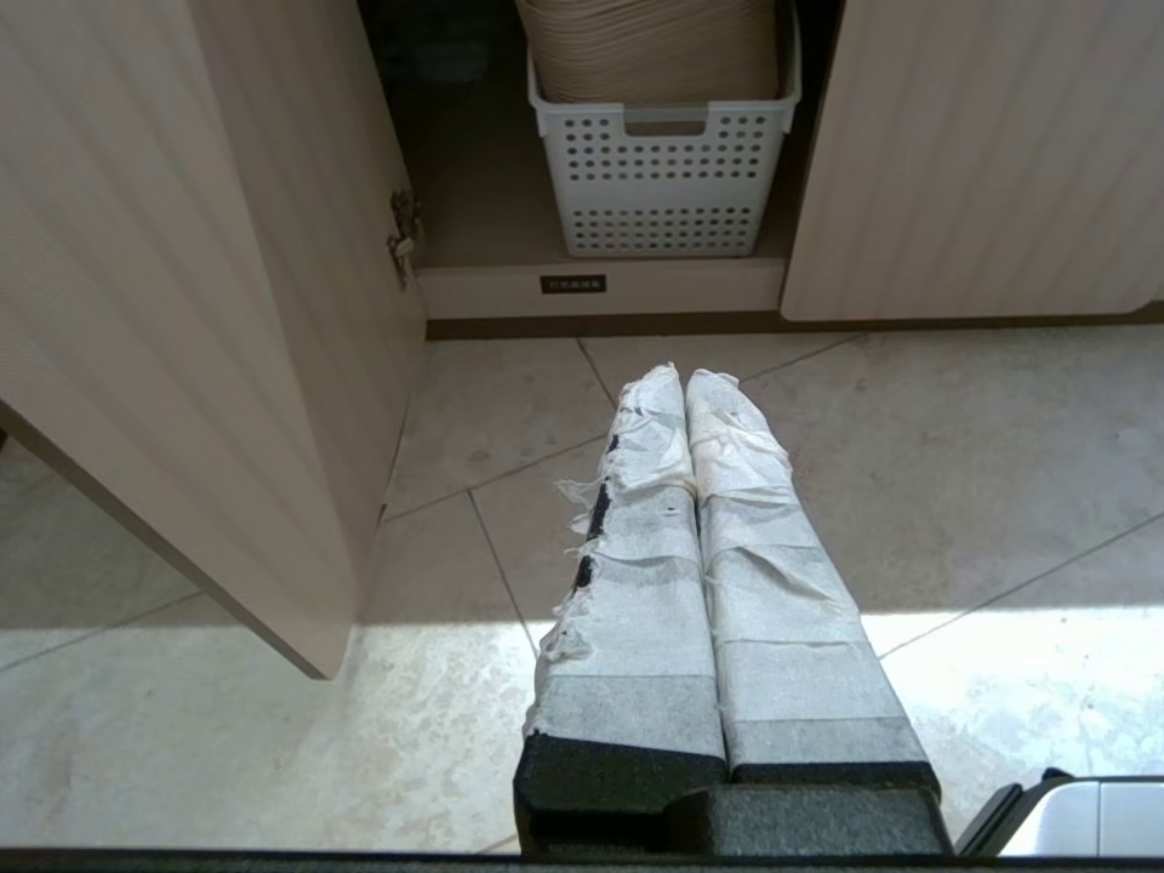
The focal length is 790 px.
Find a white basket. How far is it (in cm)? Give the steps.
Pixel: (661, 195)
Opposite edges: (550, 169), (783, 136)
Size in the image = sqrt((783 - 550)^2 + (169 - 136)^2) = 235 px
Physical size ≈ 23.2 cm
Depth = focal length * physical size / size in the image = 790 * 23.2 / 235 = 78.0 cm
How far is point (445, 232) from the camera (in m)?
0.920
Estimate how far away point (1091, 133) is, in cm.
67.8
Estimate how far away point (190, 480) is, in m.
0.468
